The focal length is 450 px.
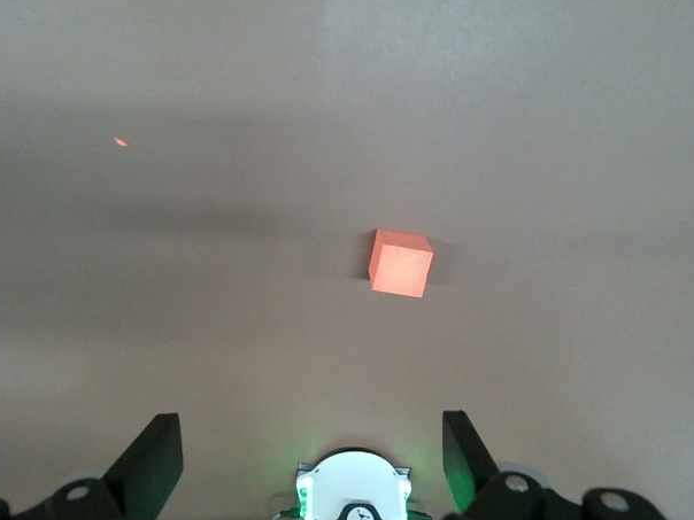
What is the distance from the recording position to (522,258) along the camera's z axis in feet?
1.933

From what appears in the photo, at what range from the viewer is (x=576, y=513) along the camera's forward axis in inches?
3.96

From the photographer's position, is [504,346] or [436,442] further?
[436,442]

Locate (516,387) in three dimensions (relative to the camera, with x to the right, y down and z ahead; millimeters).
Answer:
(256, 193, 673)

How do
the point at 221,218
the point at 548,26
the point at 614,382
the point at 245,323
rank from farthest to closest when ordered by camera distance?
the point at 614,382, the point at 245,323, the point at 221,218, the point at 548,26

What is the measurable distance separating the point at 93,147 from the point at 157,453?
0.504 metres

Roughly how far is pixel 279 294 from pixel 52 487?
1.804ft

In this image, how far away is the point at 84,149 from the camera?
1.725ft

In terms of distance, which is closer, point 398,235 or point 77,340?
point 398,235

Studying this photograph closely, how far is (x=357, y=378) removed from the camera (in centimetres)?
66.2

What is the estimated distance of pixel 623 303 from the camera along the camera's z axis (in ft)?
2.027

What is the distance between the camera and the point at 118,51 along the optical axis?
1.589ft

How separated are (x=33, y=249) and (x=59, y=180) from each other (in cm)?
10.7

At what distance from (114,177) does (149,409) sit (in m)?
0.362

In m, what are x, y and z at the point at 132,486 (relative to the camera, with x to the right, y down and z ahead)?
(-0.056, 0.059, 0.115)

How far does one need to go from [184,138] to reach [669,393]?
785 millimetres

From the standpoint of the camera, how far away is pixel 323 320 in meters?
0.623

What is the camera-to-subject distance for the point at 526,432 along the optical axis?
0.708m

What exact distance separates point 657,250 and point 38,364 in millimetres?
884

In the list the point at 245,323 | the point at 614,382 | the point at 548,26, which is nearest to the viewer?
the point at 548,26

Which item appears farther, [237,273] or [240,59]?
[237,273]

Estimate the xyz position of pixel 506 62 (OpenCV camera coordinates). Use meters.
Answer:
(0.178, -0.221, 0.494)

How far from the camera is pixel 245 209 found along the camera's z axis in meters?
0.558
